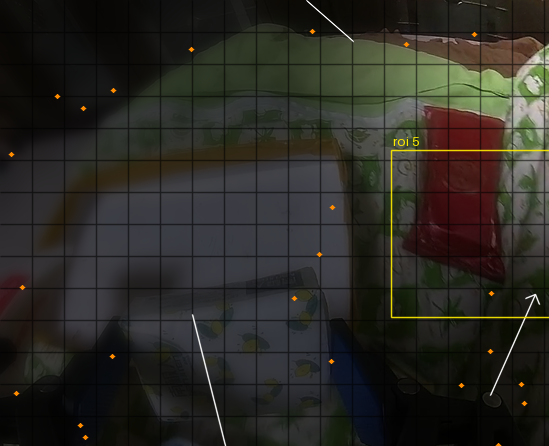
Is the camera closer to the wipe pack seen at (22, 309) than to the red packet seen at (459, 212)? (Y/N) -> Y
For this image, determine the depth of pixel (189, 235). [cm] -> about 27.5 cm
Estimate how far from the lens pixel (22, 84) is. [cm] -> about 137.8 cm
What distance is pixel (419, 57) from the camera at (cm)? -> about 30.6 cm
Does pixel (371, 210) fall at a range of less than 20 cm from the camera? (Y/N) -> N
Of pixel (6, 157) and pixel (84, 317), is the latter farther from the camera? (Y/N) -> N
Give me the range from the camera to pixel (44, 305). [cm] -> about 16.6 cm
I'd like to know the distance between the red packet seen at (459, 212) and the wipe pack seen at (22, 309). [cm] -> about 30.9 cm
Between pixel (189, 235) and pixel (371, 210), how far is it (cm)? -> about 16.0 cm
